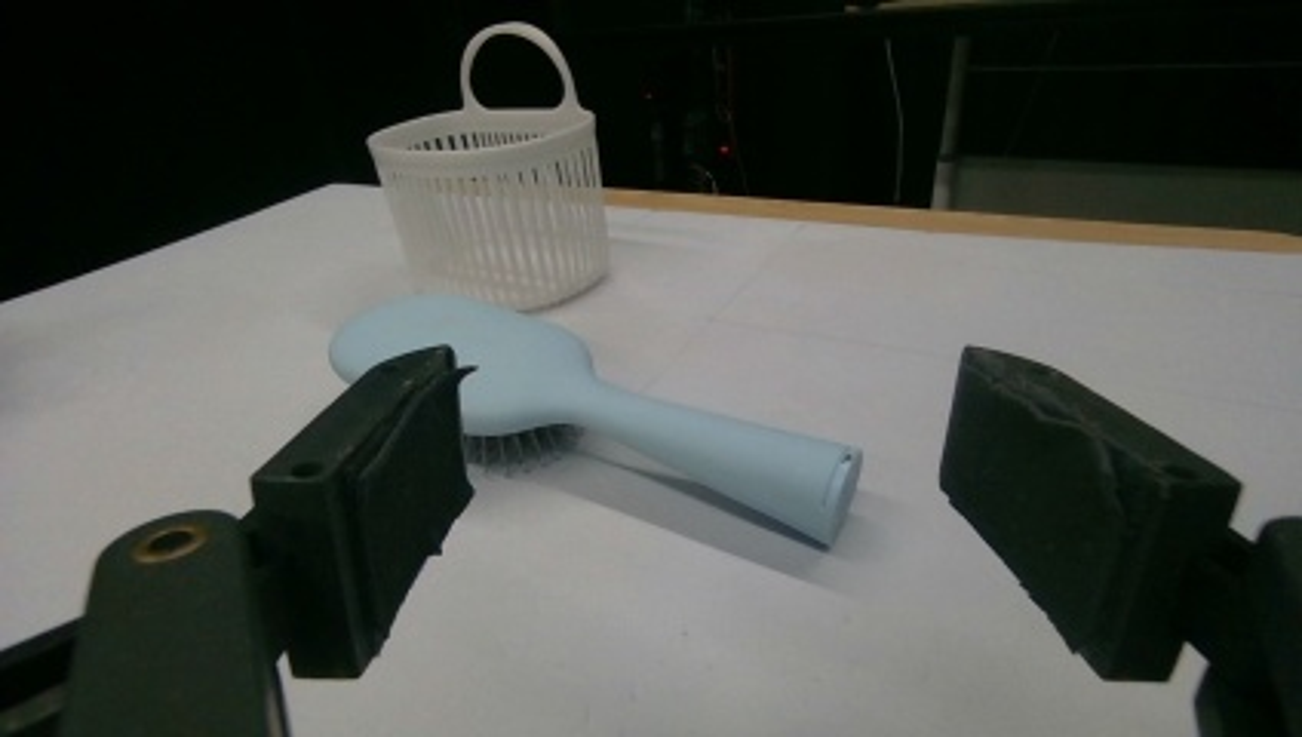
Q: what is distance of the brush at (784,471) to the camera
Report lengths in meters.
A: About 0.200 meters.
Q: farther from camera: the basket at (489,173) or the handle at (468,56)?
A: The handle.
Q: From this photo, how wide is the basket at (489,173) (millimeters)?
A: About 116 millimeters.
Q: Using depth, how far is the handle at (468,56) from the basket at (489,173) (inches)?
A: About 5.0 inches.
